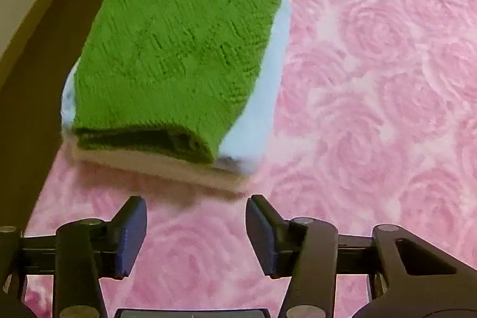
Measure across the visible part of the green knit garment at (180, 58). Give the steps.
True size ≈ 19.9 cm
Edges: (90, 30), (255, 82)
Apparent size = √((255 - 90)² + (82 - 30)²) = 173 px
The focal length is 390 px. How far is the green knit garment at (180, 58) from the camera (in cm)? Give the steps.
Depth = focal length × true size / apparent size = 390 × 19.9 / 173 = 44.9 cm
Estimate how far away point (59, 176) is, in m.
0.491
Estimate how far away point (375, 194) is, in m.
0.422
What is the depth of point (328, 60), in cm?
52.8
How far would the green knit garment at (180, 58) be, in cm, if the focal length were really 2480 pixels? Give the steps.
Depth = focal length × true size / apparent size = 2480 × 19.9 / 173 = 285.3 cm
